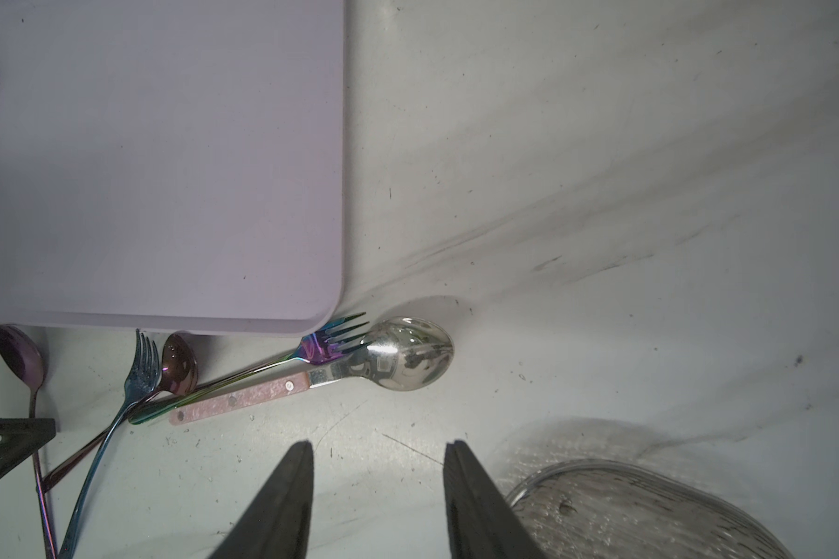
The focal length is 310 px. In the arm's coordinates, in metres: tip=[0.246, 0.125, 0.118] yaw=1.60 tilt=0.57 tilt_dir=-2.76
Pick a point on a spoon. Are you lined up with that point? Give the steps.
Spoon: at (408, 354)
Spot straight below the gripper: (415, 386)
Offset right in the picture: about -0.003 m
Offset up in the picture: about 0.018 m
Picture right, in the arm's axes = (cos(yaw), sin(yaw)) = (cos(1.60), sin(1.60)) = (-0.029, 1.000)
Picture up, in the arm's axes = (-sin(yaw), cos(yaw)) = (-1.000, -0.029)
Move = offset right * picture right + offset up * picture up = -0.003 * (-0.029, 1.000) + 0.018 * (-1.000, -0.029) = (-0.018, -0.004) m
New position = tip + move = (0.246, 0.125) + (-0.018, -0.004) = (0.228, 0.121) m
Distance to move = sqrt((-0.018)^2 + (-0.004)^2) = 0.018 m
Lined up (within 0.02 m)? 0.018 < 0.02, so yes
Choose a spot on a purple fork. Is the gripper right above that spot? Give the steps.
Purple fork: at (324, 346)
Spot straight below the gripper: (415, 386)
Offset right in the picture: about -0.061 m
Offset up in the picture: about 0.017 m
Picture right, in the arm's axes = (cos(yaw), sin(yaw)) = (cos(1.60), sin(1.60)) = (-0.029, 1.000)
Picture up, in the arm's axes = (-sin(yaw), cos(yaw)) = (-1.000, -0.029)
Move = offset right * picture right + offset up * picture up = -0.061 * (-0.029, 1.000) + 0.017 * (-1.000, -0.029) = (-0.015, -0.061) m
New position = tip + move = (0.246, 0.125) + (-0.015, -0.061) = (0.231, 0.064) m
Distance to move = sqrt((-0.015)^2 + (-0.061)^2) = 0.063 m
Lined up (within 0.02 m)? 0.063 >= 0.02, so no
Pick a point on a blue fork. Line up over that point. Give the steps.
Blue fork: at (144, 377)
Spot straight below the gripper: (415, 386)
Offset right in the picture: about -0.201 m
Offset up in the picture: about -0.009 m (as if seen from straight overhead; perspective puts the point's pixel above the landing spot)
Picture right, in the arm's axes = (cos(yaw), sin(yaw)) = (cos(1.60), sin(1.60)) = (-0.029, 1.000)
Picture up, in the arm's axes = (-sin(yaw), cos(yaw)) = (-1.000, -0.029)
Move = offset right * picture right + offset up * picture up = -0.201 * (-0.029, 1.000) + (-0.009) * (-1.000, -0.029) = (0.015, -0.201) m
New position = tip + move = (0.246, 0.125) + (0.015, -0.201) = (0.261, -0.076) m
Distance to move = sqrt(0.015^2 + (-0.201)^2) = 0.202 m
Lined up before the move (within 0.02 m)? 0.202 >= 0.02, so no
